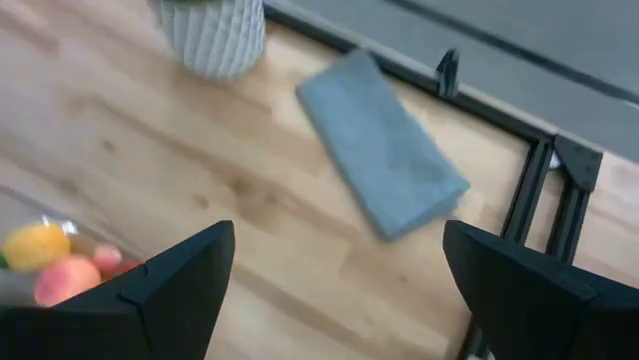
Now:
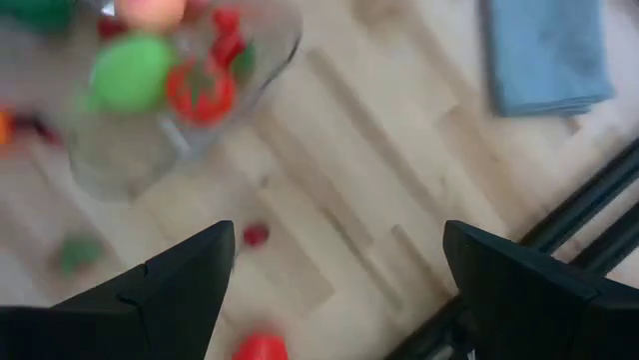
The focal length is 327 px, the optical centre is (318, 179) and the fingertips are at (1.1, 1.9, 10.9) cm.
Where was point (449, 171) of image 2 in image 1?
[370, 308]
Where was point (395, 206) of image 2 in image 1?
out of view
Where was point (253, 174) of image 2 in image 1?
out of view
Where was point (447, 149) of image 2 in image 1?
[359, 289]
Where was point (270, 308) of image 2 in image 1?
out of view
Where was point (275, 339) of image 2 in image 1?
out of view
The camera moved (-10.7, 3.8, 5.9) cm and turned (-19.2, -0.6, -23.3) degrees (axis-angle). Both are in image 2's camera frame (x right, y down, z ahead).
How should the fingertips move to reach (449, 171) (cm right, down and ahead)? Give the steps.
In image 1: (370, 308)
Lens distortion: small
With the camera's turn undone = (370, 308) rotated by (19.2, 0.6, 23.3) degrees = (339, 205)
Disparity in x = 339 - 449 = -110 px
Pixels from centre = 339 - 318 = 21 px
Depth = (focal length * move right - pixels from centre * move ahead) / disparity = (327 * (-10.7) - 21 * 5.9) / (-110) = (-3498.9 - 123.9) / (-110) = -3622.8 / (-110) = 32.9 cm
Right of the camera = (x - centre x) * depth / focal length = (449 - 318) * 32.9 / 327 = 13.2 cm
Down from the camera = (y - centre y) * depth / focal length = (171 - 179) * 32.9 / 327 = -0.8 cm
From the fingertips = (right, down, depth) - fingertips = (13.2, -0.8, 32.9) - (1.1, 1.9, 10.9) = (12.1, -2.7, 22.0) cm
Between the fingers? no
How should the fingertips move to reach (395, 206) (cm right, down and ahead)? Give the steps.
In image 1: out of view, so can't triangulate
Estimated depth ~ 32.0 cm
Right of the camera = (x - centre x) * depth / focal length = (395 - 318) * 32.0 / 327 = 7.5 cm
Down from the camera = (y - centre y) * depth / focal length = (206 - 179) * 32.0 / 327 = 2.6 cm
From the fingertips = (right, down, depth) - fingertips = (7.5, 2.6, 32.0) - (1.1, 1.9, 10.9) = (6.4, 0.7, 21.1) cm
Between the fingers? no
